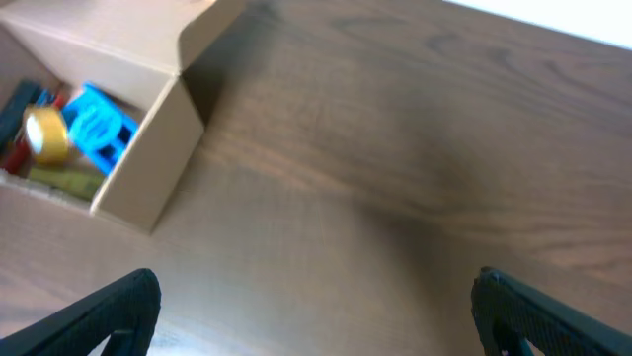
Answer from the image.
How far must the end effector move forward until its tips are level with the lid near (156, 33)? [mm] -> 262
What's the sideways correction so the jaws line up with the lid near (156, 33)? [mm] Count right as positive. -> -152
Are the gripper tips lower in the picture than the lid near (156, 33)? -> yes
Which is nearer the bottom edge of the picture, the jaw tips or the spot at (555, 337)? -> the spot at (555, 337)
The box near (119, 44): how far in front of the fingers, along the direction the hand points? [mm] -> 245
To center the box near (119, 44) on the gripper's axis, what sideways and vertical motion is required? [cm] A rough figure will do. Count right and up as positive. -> -18, 6
